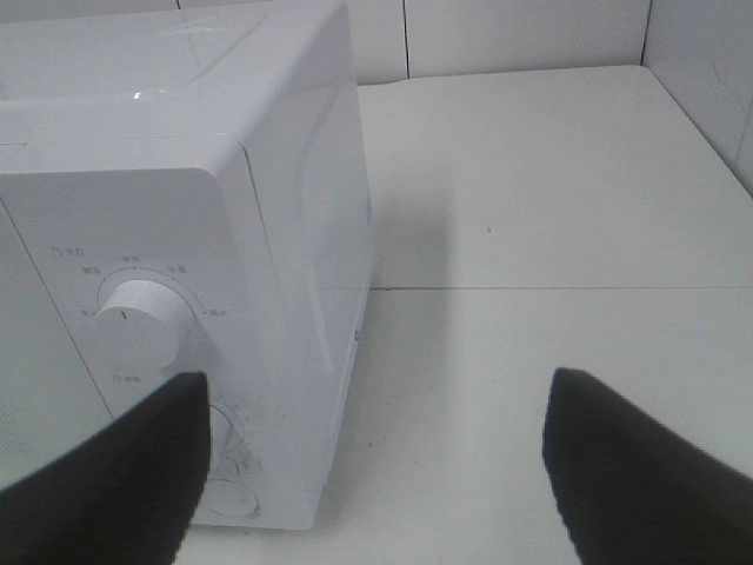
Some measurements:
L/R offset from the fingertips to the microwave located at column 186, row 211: 7.2 cm to the left
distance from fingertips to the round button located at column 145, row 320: 15.4 cm
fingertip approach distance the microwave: 12.2 cm
